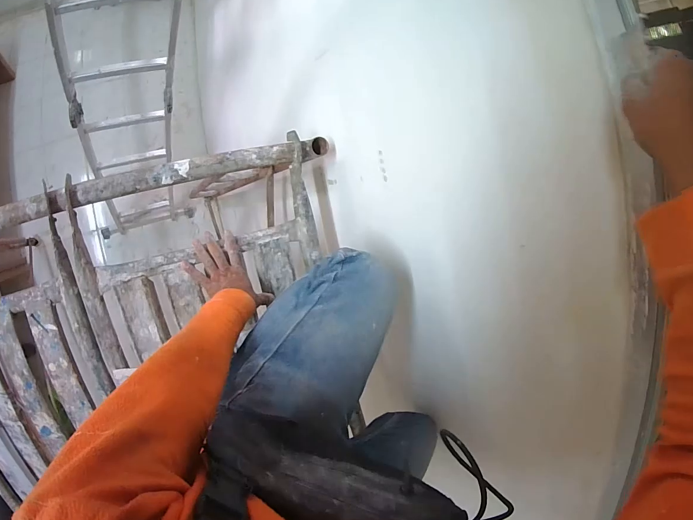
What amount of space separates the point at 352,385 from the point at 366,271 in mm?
166

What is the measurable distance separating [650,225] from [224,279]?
622 millimetres

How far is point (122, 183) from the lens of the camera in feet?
1.739

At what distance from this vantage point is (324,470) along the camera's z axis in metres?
0.279

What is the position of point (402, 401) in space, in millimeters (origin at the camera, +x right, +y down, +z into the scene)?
(129, 349, 840)

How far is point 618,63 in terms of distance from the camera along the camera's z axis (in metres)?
0.255

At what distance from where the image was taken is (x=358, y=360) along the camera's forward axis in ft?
1.568

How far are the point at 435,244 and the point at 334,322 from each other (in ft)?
0.750

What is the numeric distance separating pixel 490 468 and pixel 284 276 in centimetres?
57.1

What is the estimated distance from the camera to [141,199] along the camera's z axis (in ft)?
5.754

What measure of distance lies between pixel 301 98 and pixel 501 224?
589 mm

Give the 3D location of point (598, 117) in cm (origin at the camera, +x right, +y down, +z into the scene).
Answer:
(26.7, -14.9, 29.8)

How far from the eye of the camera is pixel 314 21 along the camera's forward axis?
0.681 metres

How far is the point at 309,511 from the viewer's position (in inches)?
9.73

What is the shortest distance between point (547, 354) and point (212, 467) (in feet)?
1.449

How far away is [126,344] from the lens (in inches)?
22.71

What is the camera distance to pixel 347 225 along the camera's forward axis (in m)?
0.829

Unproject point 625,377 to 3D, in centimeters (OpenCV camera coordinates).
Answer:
(35.1, 16.5, 35.1)
